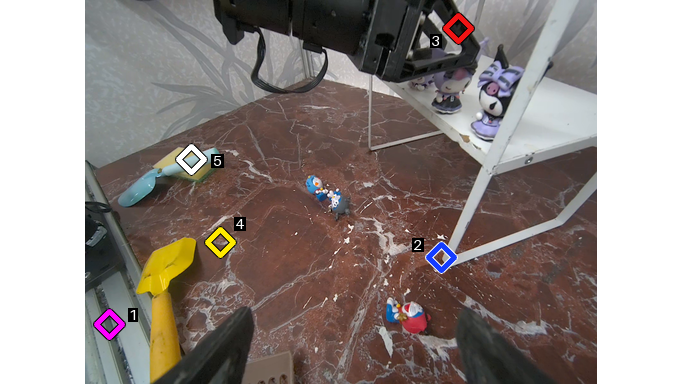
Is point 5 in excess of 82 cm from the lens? No.
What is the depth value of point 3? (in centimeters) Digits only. 16.8
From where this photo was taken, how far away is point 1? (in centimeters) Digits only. 28.3
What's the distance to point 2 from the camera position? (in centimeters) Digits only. 29.8
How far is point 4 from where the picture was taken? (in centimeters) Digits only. 35.5
